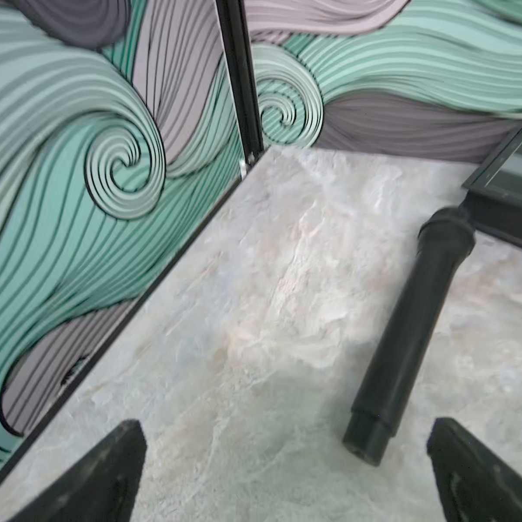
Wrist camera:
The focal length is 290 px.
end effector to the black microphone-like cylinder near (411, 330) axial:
116 mm
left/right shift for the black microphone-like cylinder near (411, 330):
Right by 96 mm
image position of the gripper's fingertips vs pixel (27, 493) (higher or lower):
Higher
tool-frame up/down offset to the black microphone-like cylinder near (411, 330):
Down by 54 mm
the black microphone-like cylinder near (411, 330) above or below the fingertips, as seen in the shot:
Above
